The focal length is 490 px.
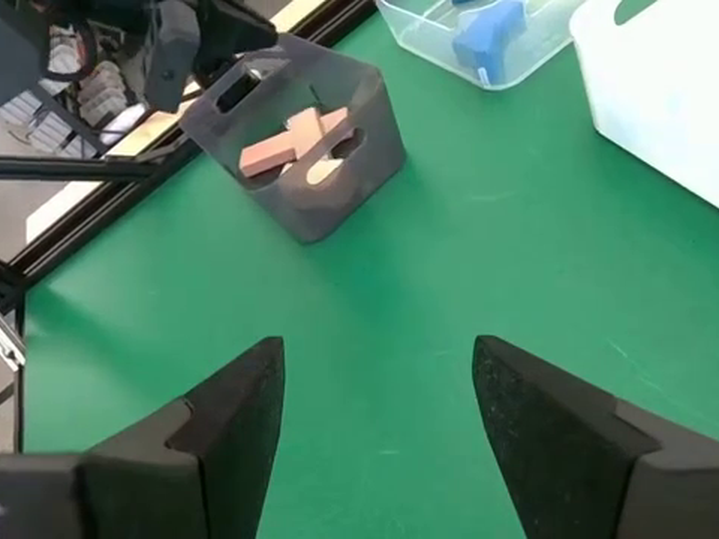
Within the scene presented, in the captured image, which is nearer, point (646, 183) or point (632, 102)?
point (632, 102)

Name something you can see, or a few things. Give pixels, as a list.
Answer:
- grey see-through bin (297, 202)

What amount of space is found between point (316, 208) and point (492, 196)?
0.439 feet

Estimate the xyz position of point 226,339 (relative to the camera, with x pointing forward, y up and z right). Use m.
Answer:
(0.402, -0.059, -0.112)

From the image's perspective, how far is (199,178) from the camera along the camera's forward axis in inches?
21.82

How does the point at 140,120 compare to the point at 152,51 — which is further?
the point at 140,120

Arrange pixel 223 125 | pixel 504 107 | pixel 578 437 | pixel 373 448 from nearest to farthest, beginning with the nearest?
pixel 578 437 < pixel 373 448 < pixel 504 107 < pixel 223 125

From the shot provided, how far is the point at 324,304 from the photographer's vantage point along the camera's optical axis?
37.6cm

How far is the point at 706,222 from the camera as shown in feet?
0.945

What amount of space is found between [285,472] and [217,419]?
27.7cm

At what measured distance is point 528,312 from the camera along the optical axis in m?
0.305

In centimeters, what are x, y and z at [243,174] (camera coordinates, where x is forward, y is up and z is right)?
(48.8, 9.7, -11.9)

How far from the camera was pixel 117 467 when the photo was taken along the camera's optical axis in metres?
0.040

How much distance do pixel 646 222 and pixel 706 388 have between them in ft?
0.342

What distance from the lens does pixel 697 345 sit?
25.7 centimetres

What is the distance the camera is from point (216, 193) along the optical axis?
525 millimetres

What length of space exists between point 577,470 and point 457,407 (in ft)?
0.757

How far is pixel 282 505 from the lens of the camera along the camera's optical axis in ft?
0.999
